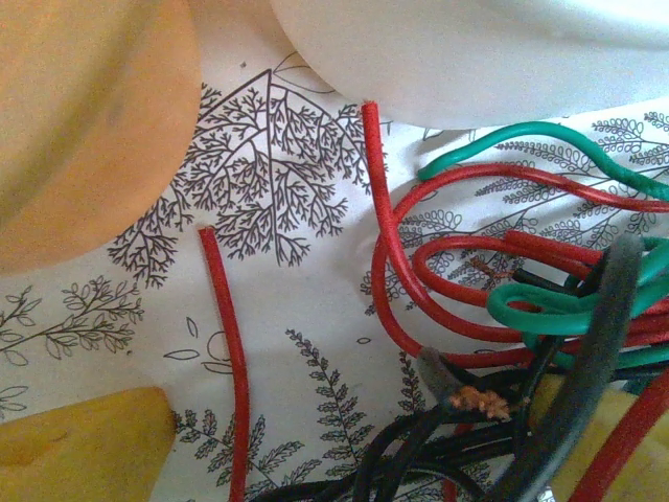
Query: dist the surface at (102, 453) to the surface at (210, 212)? Reply in plain English.
Result: Straight-line distance, the surface at (102, 453) to the surface at (210, 212): 5.3 cm.
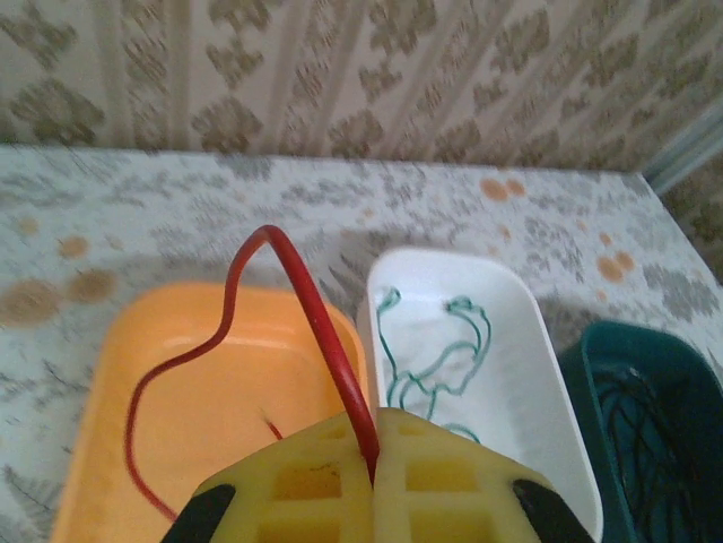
Query: dist the orange tray at (78, 453) to the surface at (623, 457)? Reply in plain English.
Result: Straight-line distance, the orange tray at (78, 453) to the surface at (623, 457): 44.5 cm.
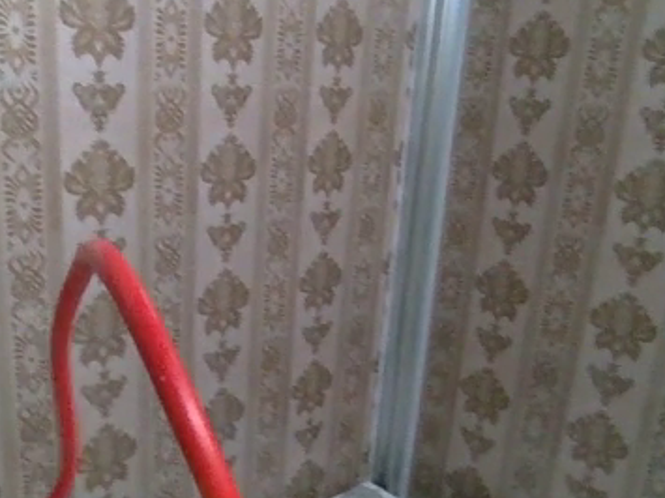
Query: dist the surface at (471, 326) to the surface at (418, 42)? Reply in plain English.
Result: Straight-line distance, the surface at (471, 326) to the surface at (418, 42): 34.3 cm.
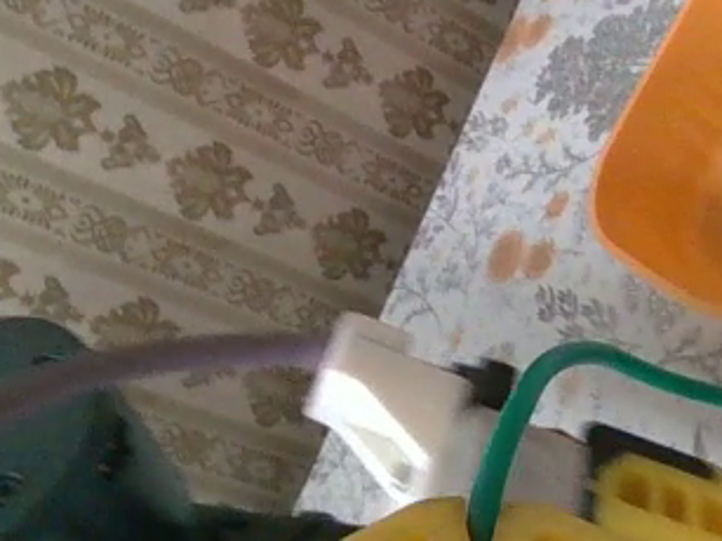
Query: dist the surface at (121, 339) to the surface at (170, 41)? Reply in plain English.
Result: Straight-line distance, the surface at (121, 339) to the surface at (170, 41): 24.5 cm.
